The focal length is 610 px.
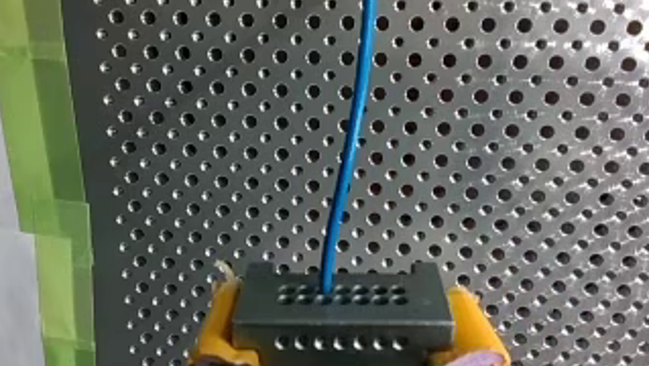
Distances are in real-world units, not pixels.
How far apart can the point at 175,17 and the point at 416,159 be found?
6.64 inches

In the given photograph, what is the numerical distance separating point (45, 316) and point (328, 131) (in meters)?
0.250

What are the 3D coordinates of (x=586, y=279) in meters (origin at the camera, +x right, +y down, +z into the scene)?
(0.168, 0.062, 0.389)

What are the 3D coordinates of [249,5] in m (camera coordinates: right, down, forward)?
(-0.044, -0.104, 0.367)

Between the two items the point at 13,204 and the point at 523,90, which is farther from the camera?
the point at 13,204

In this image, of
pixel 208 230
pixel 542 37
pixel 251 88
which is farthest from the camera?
pixel 208 230

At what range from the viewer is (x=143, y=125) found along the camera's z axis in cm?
39.6

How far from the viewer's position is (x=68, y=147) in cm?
40.6

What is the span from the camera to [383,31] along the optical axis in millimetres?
362

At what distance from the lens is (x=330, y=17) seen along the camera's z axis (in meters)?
0.364

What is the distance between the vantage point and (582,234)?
0.381m

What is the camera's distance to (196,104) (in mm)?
388

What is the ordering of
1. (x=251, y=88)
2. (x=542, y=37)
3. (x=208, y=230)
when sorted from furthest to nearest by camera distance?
(x=208, y=230) → (x=251, y=88) → (x=542, y=37)

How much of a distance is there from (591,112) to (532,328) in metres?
0.147

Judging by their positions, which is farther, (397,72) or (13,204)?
(13,204)

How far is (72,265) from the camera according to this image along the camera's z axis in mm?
431

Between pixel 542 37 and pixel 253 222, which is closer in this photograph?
pixel 542 37

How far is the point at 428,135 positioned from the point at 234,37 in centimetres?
13.1

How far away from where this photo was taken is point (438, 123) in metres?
0.372

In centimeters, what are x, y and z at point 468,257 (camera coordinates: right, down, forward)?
(9.4, 4.8, 39.5)

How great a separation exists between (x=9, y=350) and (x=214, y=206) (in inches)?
8.11

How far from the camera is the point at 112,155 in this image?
40.4cm

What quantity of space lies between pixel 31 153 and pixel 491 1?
305 millimetres
